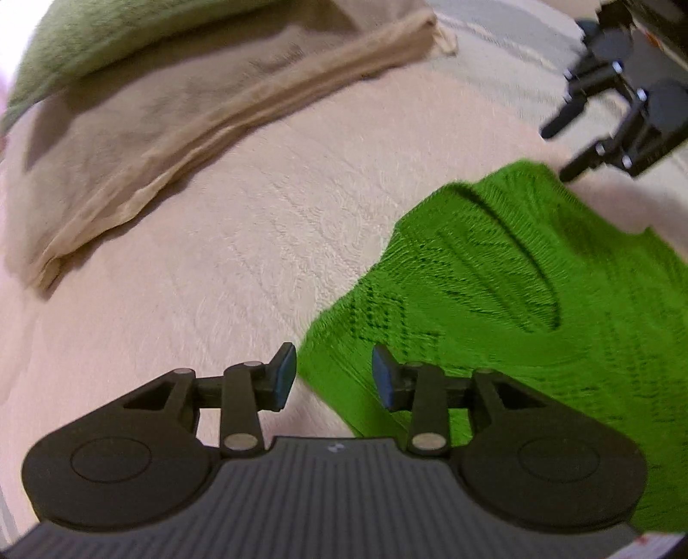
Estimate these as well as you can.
Query: how far away is the pale pink textured bedspread at x=257, y=224 from the camera in this shot
A) 42.5 inches B) 80.2 inches C) 22.5 inches D) 11.9 inches
Result: D
Query: How far is it from the pale pink textured bedspread at x=257, y=224 over to pixel x=508, y=124?
A) 11.3 inches B) 5.9 inches
Result: A
Query: Is the separation between pixel x=150, y=342 and the camera under 4.5 inches?
A) Yes B) No
Result: B
Query: If you measured from the camera, would pixel x=318, y=75 or pixel x=112, y=423 be closer?
A) pixel x=318, y=75 B) pixel x=112, y=423
Result: B
Query: Pixel x=357, y=268 is how far from the camera?
A) 10.5 inches B) 20.0 inches
Result: A
Query: What's the straight distance from pixel x=112, y=423 over to pixel x=318, y=75?
A) 15.2 inches B) 10.6 inches C) 7.4 inches D) 5.1 inches
Result: A
Query: Need depth of pixel x=532, y=84 from the camera.
A) 5.4 inches B) 18.1 inches C) 12.1 inches D) 8.0 inches
Result: C
Query: How far away does pixel x=508, y=124 sit from the point where this was shot?
A) 7.8 inches B) 16.1 inches C) 11.2 inches
Result: C
